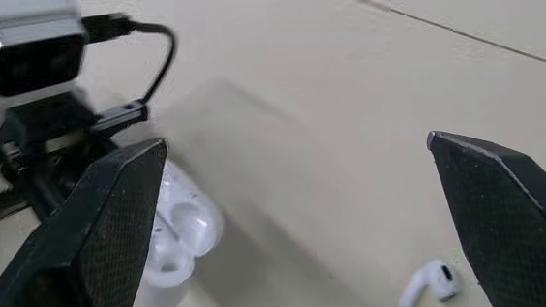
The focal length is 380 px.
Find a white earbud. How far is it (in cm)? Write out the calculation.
Location: (436, 275)
Endpoints: (399, 301), (454, 273)
Span in the image = √((454 − 399)² + (301 − 273)²) = 62 px
True span ≈ 3.0 cm
Depth = focal length × true span / span in the image = 380 × 3.0 / 62 = 18.4 cm
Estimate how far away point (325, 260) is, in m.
0.208
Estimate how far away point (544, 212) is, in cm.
6.2
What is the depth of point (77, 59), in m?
0.183
